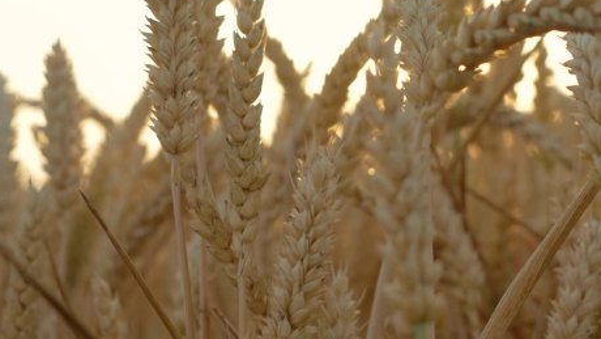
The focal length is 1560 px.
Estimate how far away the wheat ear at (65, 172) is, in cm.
70.8
